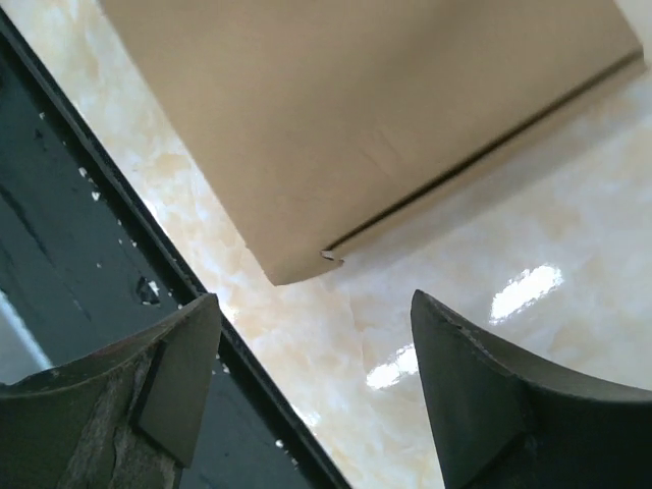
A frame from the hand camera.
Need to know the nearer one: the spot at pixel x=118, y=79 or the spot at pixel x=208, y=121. spot at pixel x=208, y=121
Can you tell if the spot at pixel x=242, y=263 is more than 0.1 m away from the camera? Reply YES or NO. YES
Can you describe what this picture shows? Two dark gripper fingers point over a shiny cream marbled surface toward a plain brown cardboard item, with a scuffed dark edge running along the left side.
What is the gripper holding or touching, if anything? The gripper doesn't appear to be holding anything, as the space between its fingers shows only the glossy surface.
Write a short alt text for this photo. A brown cardboard item lies on a glossy marbled surface in front of two dark gripper fingers.
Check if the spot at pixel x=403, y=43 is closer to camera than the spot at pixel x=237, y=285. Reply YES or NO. YES
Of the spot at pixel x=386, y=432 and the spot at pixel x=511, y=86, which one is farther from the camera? spot at pixel x=386, y=432
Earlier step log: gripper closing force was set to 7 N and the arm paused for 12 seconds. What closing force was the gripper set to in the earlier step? 7 N
